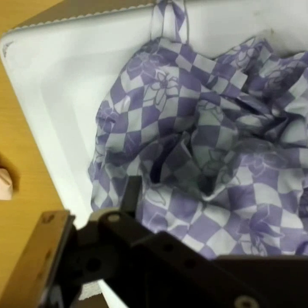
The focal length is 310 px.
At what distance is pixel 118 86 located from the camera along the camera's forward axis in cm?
22.5

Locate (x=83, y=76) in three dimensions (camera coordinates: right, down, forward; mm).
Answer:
(-53, -59, 241)

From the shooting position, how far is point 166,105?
0.219m

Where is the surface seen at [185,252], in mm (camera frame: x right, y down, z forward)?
(9, 27, 86)

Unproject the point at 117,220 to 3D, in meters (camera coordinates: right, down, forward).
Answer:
(-0.013, 0.024, 0.112)

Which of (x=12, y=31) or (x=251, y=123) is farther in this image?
(x=12, y=31)

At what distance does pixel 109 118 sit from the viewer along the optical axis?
0.777 ft

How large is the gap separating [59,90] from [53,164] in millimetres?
71

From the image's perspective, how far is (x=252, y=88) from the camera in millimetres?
216

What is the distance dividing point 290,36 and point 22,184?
0.468 meters

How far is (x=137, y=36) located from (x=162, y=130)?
2.67 inches

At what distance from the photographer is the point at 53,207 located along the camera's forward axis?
21.56 inches

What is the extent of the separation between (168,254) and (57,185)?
0.231m

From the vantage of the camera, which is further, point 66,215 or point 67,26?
point 67,26

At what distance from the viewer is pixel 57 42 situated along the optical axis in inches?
9.08

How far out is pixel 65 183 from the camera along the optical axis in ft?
0.973

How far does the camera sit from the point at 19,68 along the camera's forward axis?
24.1cm

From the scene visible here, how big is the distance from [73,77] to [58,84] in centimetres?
1.3

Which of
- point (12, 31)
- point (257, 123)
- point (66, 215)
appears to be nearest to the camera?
point (66, 215)

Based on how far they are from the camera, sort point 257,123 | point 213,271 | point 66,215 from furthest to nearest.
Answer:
point 257,123 → point 66,215 → point 213,271

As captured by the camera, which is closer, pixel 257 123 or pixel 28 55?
pixel 257 123

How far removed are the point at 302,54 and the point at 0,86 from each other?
387mm

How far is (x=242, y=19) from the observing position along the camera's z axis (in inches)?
7.93
